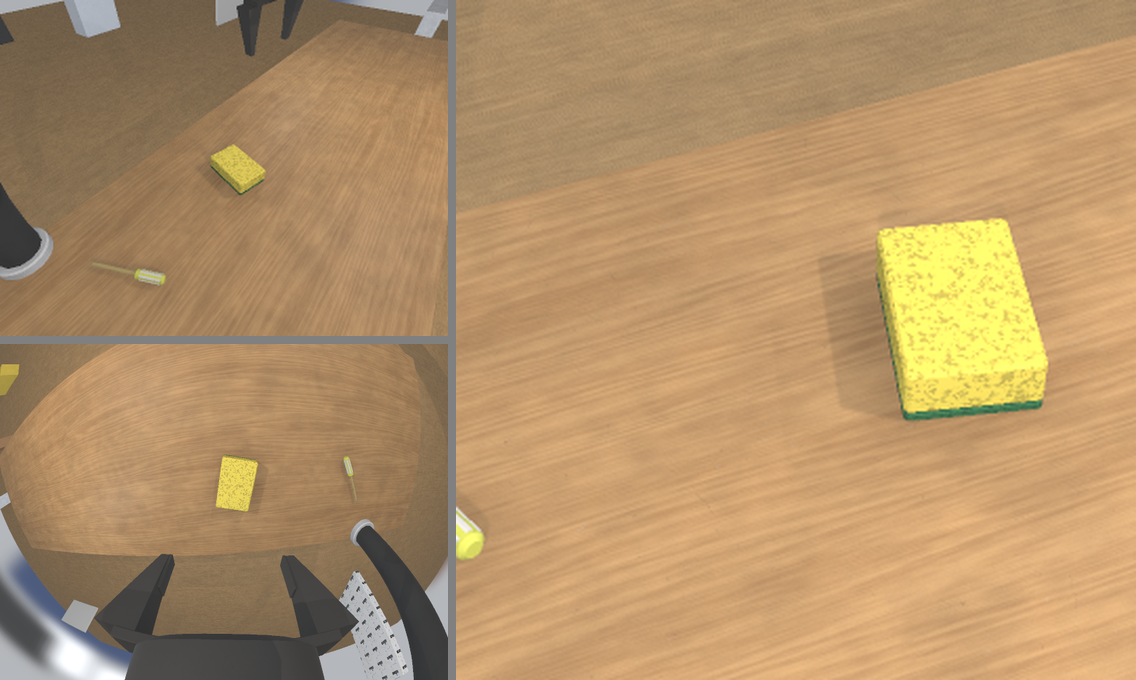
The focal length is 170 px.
[request] Nearer to camera: the spot at (45, 428), or the spot at (373, 392)?
[reply] spot at (373, 392)
[request] please estimate depth for the sponge near (236, 482)
(Unit: m)
[reply] 0.36
[request] how far is the spot at (133, 404) from the sponge near (236, 482) in real life
(Unit: m)
[reply] 0.30
[request] How far from the camera would you say the screwdriver near (350, 472) is, in m?
[reply] 0.34
[request] Which sits closer to the camera, the spot at (133, 404) or the spot at (102, 527), in this frame?
[reply] spot at (133, 404)
